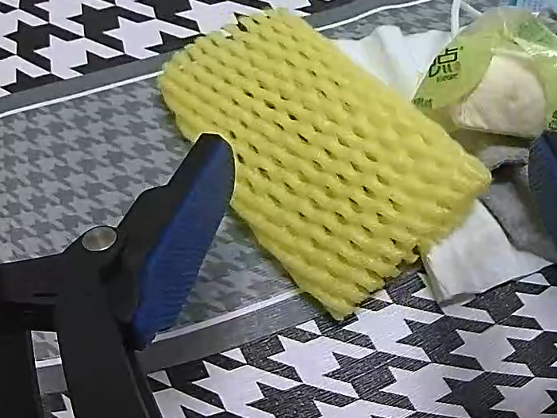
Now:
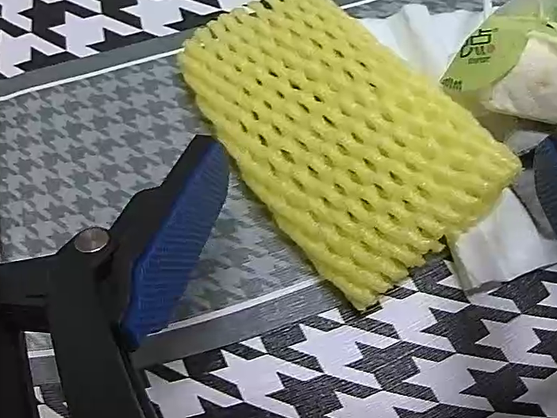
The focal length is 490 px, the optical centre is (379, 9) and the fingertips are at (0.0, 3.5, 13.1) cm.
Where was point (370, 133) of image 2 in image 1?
[343, 149]
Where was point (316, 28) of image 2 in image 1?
[291, 49]
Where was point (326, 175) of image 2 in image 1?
[301, 190]
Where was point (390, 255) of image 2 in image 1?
[365, 267]
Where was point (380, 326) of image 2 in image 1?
[356, 337]
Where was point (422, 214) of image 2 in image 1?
[395, 226]
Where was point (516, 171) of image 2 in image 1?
[486, 183]
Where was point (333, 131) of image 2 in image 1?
[307, 148]
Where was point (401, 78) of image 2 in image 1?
[373, 96]
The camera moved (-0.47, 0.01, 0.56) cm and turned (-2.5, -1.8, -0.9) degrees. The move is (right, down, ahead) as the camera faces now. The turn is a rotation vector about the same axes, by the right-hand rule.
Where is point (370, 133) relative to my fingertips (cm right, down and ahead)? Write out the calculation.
Match in image 1: (343, 149)
Lens distortion: too large to triangulate
Depth ≈ 14.3 cm
Right of the camera = (x − centre x) × depth / focal length = (370 − 379) × 14.3 / 490 = -0.3 cm
Down from the camera = (y − centre y) × depth / focal length = (133 − 9) × 14.3 / 490 = 3.6 cm
Offset = (right, down, depth) − fingertips = (-0.3, 3.6, 14.3) − (0.0, 3.5, 13.1) = (-0.3, 0.1, 1.2) cm
If I closed now, would that point be between the fingertips? maybe
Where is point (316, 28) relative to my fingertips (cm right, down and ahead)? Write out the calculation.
Match in image 1: (291, 49)
Lens distortion: too large to triangulate
Depth ≈ 17.0 cm
Right of the camera = (x − centre x) × depth / focal length = (316 − 379) × 17.0 / 490 = -2.2 cm
Down from the camera = (y − centre y) × depth / focal length = (28 − 9) × 17.0 / 490 = 0.7 cm
Offset = (right, down, depth) − fingertips = (-2.2, 0.7, 17.0) − (0.0, 3.5, 13.1) = (-2.2, -2.8, 3.9) cm
If I closed now, would that point be between the fingertips? no
